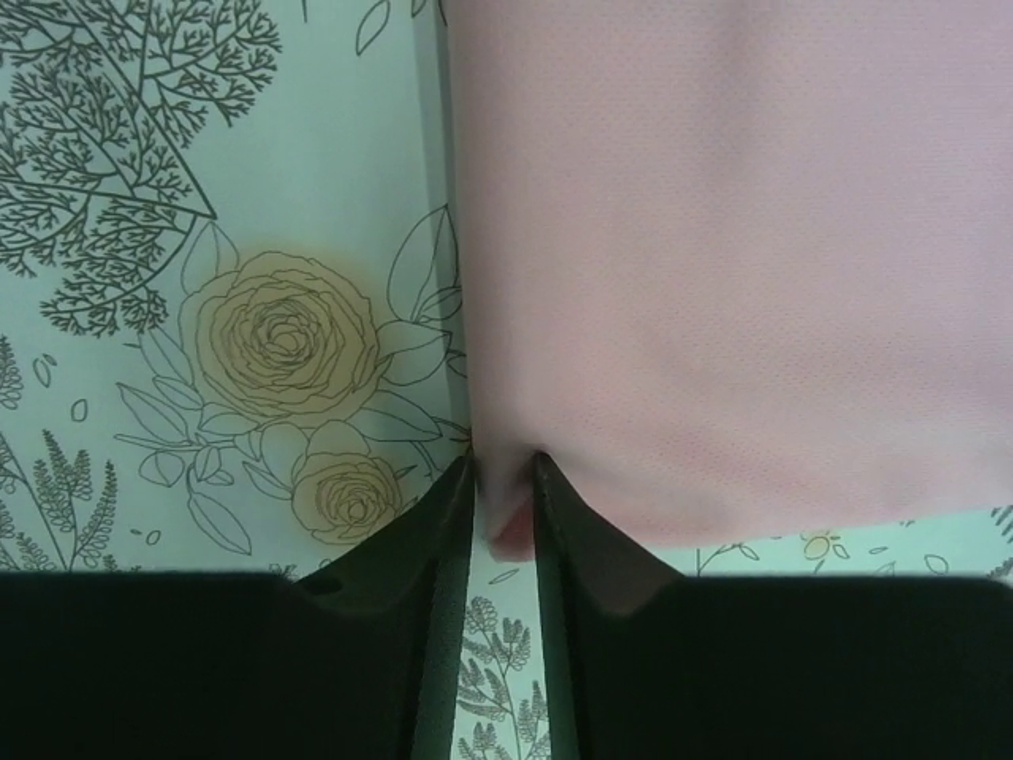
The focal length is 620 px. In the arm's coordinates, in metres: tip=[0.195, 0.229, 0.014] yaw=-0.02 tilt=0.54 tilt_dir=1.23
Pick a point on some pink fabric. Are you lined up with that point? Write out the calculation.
Pink fabric: pixel (736, 206)
Going straight down, the gripper lands at: (500, 464)
Gap right in the image ≈ 0.052 m
Gap up in the image ≈ 0.059 m
Image right, in the arm's axes = (cos(yaw), sin(yaw)) = (cos(-0.02), sin(-0.02)) = (1.000, -0.020)
Image up, in the arm's axes = (-sin(yaw), cos(yaw)) = (0.020, 1.000)
Move = gap right · image right + gap up · image up = 0.052 · (1.000, -0.020) + 0.059 · (0.020, 1.000) = (0.053, 0.058) m
New position = tip + move = (0.195, 0.229) + (0.053, 0.058) = (0.248, 0.287) m
Distance to move = √(0.053² + 0.058²) = 0.079 m
Lined up (within 0.02 m)? 0.079 ≥ 0.02, so no
